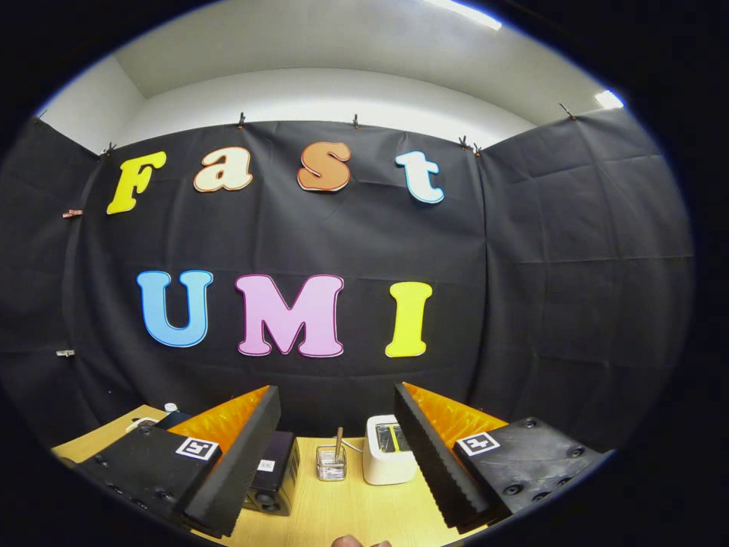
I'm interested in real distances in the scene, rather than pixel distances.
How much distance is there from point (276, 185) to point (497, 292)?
3.359ft

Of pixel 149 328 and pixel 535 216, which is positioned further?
pixel 535 216

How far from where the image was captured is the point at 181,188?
29.59 inches

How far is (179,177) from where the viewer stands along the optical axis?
752mm

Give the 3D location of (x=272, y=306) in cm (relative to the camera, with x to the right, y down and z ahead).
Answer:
(-31.3, 13.0, 80.9)

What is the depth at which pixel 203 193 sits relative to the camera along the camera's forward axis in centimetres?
77.9

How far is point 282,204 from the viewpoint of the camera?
84.4cm

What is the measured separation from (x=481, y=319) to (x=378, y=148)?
97.5 cm

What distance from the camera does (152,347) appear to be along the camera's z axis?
0.665 meters

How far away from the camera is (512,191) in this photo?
93.1 centimetres

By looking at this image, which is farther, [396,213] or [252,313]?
[396,213]

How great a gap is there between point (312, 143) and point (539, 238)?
103.8 cm

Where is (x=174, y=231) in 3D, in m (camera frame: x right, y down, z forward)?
(-0.716, -0.197, 0.736)

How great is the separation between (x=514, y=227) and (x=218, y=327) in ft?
4.149

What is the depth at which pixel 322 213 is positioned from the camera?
88.5cm

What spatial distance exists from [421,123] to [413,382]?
1.440 metres

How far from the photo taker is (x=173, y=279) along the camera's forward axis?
72.5 centimetres

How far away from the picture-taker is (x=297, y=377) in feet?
2.623

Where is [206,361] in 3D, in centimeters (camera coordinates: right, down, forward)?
(-57.0, 36.8, 72.5)

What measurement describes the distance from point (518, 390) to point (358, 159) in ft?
4.225
